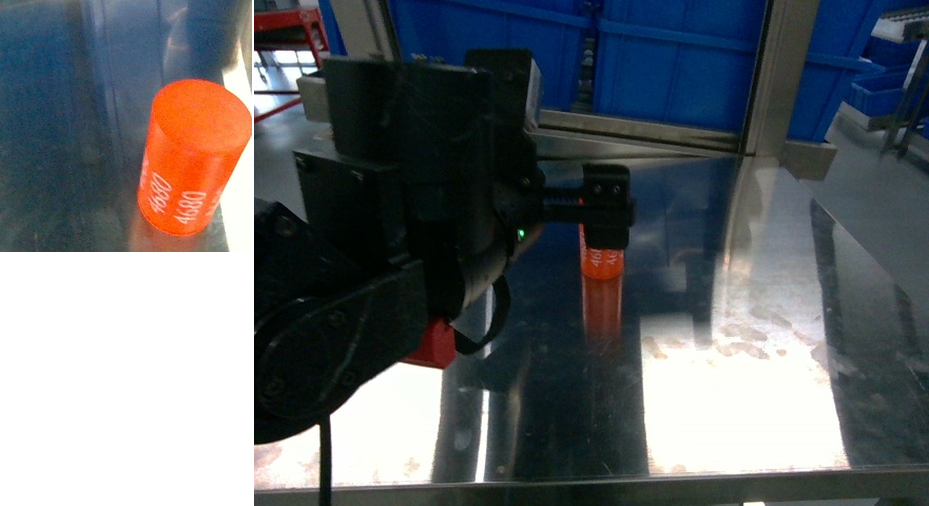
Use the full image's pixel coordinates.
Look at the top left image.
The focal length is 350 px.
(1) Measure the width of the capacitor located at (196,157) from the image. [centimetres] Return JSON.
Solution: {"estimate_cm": 4.4}
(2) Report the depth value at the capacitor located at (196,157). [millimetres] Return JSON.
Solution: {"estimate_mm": 155}
